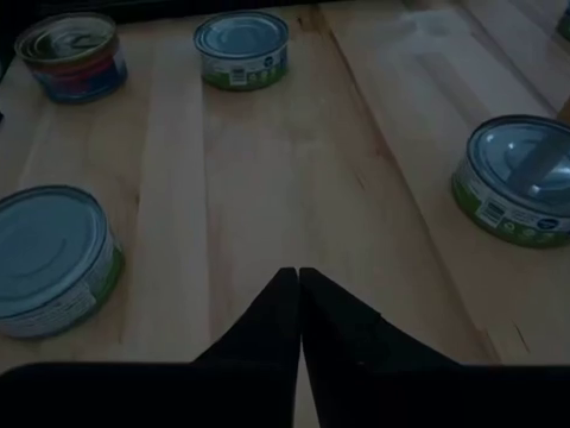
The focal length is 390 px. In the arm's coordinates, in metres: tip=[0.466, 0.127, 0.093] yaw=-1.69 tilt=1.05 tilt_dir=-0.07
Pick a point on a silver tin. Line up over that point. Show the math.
Silver tin: pixel (31, 257)
Going straight down, the gripper lands at: (301, 385)
Error right in the image ≈ -0.140 m
Error up in the image ≈ 0.058 m
Image right, in the arm's axes = (cos(yaw), sin(yaw)) = (cos(-1.69), sin(-1.69)) = (-0.119, -0.993)
Image up, in the arm's axes = (-sin(yaw), cos(yaw)) = (0.993, -0.119)
Move = error right * image right + error up * image up = -0.140 * (-0.119, -0.993) + 0.058 * (0.993, -0.119) = (0.074, 0.132) m
New position = tip + move = (0.466, 0.127) + (0.074, 0.132) = (0.540, 0.259) m
Length of the move = sqrt(0.074^2 + 0.132^2) = 0.151 m
Lined up already (within 0.02 m)? 0.151 >= 0.02, so no
